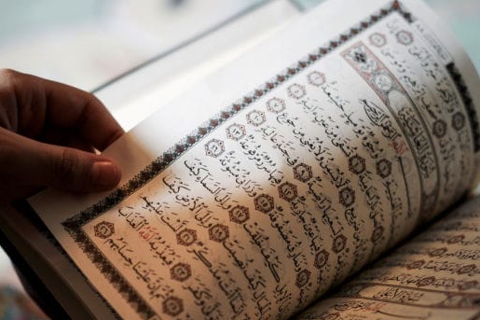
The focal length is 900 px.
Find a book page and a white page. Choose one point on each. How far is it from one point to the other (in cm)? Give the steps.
Book page: at (281, 177), depth ~ 37.9 cm
White page: at (224, 120), depth ~ 39.1 cm
Difference in the image plane ~ 3.4 cm
Depth difference = 39.1 - 37.9 = 1.2 cm
Distance = sqrt(difference in the image plane**2 + depth difference**2) = sqrt(3.4**2 + 1.2**2) = 3.6 cm
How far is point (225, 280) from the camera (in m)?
0.367
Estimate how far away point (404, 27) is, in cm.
40.7
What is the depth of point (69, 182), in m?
0.375
